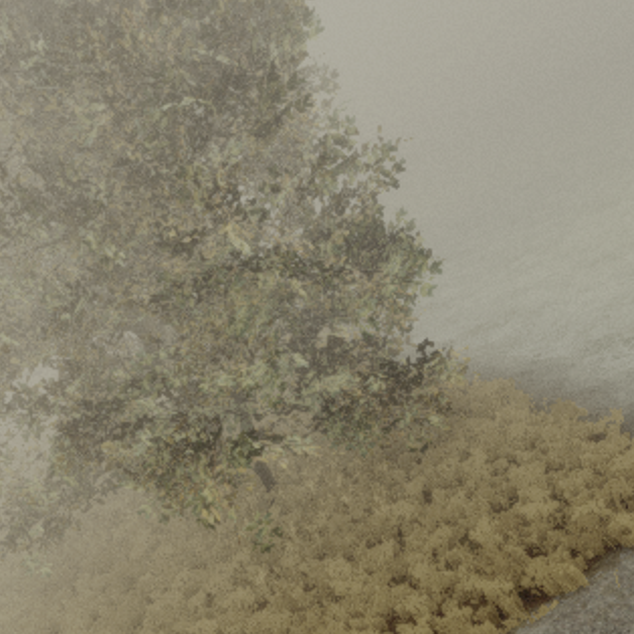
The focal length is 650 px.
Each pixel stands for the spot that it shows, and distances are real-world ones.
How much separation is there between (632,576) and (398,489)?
575 centimetres

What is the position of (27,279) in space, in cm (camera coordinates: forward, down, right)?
(1035, -55, -474)

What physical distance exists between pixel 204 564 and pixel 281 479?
2.89m

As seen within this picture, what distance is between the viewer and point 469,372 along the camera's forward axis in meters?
19.0

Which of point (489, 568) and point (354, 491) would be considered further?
point (354, 491)

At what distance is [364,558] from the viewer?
38.0 ft

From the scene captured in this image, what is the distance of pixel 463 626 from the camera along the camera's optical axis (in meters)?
9.12

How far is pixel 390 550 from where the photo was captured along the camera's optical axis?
1141 cm

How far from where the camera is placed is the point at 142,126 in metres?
9.76

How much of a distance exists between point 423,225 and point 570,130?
2018cm

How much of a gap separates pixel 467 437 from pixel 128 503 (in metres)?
9.82

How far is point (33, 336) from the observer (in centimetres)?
1371

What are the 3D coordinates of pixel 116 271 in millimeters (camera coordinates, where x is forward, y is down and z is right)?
(11912, -756, -3739)

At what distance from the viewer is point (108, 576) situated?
14.8 meters

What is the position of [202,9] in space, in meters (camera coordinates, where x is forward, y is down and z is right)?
(11.37, -4.82, -1.93)

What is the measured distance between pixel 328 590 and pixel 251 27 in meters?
9.43

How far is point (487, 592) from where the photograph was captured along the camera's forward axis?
31.6 ft

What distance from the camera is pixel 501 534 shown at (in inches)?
434

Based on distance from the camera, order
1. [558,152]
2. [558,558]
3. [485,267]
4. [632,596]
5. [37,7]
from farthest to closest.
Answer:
[558,152] → [485,267] → [37,7] → [558,558] → [632,596]

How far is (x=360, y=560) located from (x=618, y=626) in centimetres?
496

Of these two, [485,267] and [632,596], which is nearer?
[632,596]

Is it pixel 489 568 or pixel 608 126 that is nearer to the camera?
pixel 489 568

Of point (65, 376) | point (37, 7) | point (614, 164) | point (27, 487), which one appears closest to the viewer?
point (37, 7)
